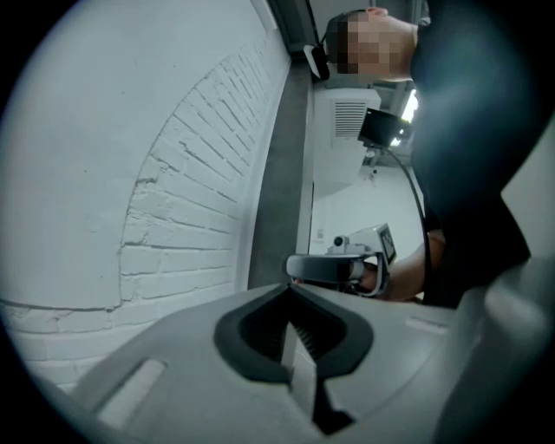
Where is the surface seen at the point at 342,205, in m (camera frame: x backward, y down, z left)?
(-3.243, -0.400, -1.663)

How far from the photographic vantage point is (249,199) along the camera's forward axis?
56.9 centimetres

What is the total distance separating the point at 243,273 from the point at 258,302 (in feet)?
1.69

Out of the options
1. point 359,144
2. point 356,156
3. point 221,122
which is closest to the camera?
point 221,122

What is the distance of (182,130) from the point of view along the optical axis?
0.815ft

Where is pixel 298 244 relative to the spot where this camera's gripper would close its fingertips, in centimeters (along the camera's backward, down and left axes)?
(-43.6, 4.8, -7.2)

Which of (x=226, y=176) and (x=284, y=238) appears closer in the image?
(x=226, y=176)

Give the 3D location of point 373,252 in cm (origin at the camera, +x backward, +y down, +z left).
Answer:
(-15.2, 4.3, -12.5)

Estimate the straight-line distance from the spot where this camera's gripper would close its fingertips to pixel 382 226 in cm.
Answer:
17.0

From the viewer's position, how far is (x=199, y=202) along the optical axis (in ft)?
1.12

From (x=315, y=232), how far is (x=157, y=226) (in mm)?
3238

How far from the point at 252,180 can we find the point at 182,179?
1.092ft

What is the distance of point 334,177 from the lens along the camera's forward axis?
292.3 cm

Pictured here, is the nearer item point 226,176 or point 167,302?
point 167,302

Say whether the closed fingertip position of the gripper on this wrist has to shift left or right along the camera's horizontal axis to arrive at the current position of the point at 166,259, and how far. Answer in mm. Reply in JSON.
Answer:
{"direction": "left", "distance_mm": 285}

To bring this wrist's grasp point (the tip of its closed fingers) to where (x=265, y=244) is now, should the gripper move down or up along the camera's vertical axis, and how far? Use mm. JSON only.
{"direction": "down", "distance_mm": 49}

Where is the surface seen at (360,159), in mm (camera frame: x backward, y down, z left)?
(-2116, -1175, -1522)

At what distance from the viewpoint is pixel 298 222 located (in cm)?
53.4

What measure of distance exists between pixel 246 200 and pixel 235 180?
105 millimetres

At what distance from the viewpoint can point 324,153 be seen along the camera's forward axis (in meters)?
2.17

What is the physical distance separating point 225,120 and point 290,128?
1.375 ft

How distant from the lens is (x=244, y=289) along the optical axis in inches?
20.91

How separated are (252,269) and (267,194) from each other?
345 mm

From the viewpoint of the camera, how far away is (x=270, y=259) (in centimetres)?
53.4

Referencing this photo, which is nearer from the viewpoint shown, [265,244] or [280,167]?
[265,244]

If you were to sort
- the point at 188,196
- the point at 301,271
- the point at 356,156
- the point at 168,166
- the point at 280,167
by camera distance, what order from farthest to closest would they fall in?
the point at 356,156
the point at 280,167
the point at 188,196
the point at 168,166
the point at 301,271

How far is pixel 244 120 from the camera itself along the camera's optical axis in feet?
1.55
